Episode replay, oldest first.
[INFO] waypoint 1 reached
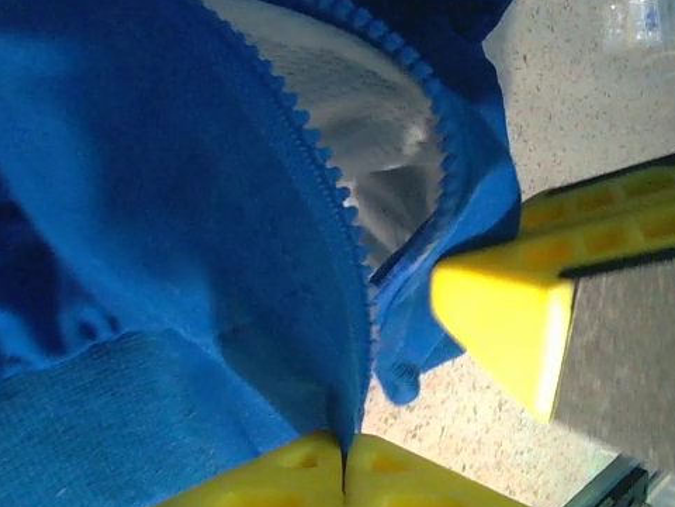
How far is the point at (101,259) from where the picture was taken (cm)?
11.8
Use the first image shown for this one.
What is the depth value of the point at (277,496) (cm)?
7.1
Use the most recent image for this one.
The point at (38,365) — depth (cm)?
12.8
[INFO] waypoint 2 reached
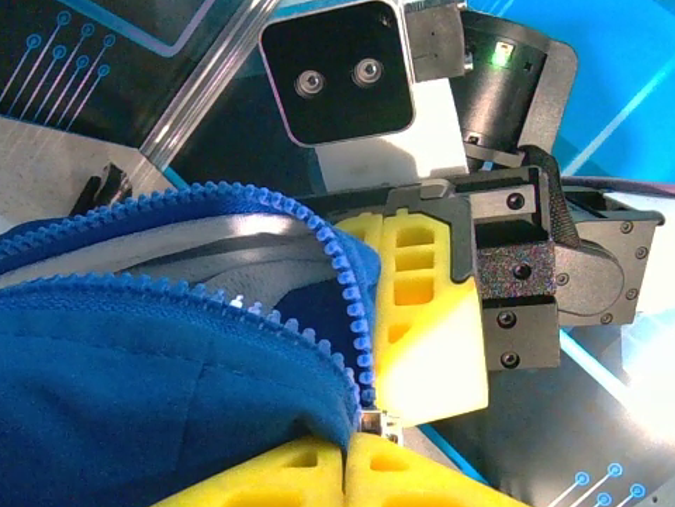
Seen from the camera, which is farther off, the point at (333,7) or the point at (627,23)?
point at (627,23)
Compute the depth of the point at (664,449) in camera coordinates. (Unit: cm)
69.8
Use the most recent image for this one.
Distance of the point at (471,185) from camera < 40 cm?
Yes
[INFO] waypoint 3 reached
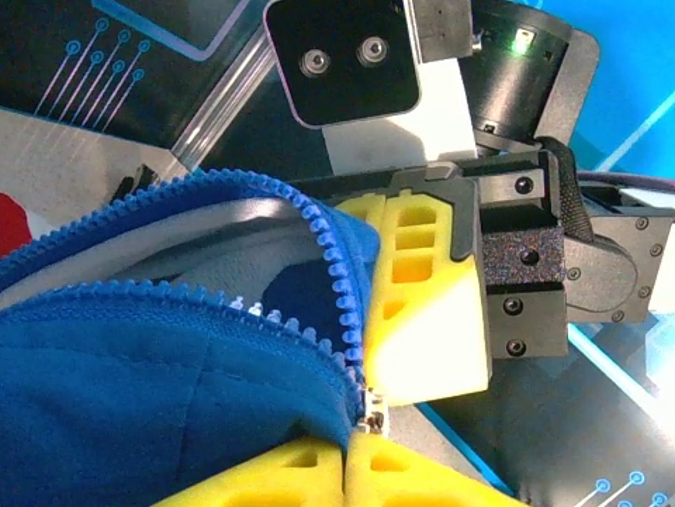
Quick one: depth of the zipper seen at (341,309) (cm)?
11.7
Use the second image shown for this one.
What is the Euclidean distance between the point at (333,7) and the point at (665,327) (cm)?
70.1
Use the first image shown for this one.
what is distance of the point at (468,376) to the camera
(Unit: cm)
27.6
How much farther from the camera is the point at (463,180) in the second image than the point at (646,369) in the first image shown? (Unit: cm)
8.0
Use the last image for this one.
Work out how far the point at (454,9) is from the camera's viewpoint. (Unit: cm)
15.7
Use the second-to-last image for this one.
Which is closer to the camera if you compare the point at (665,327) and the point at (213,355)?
point at (213,355)
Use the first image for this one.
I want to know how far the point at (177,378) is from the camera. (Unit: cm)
14.7
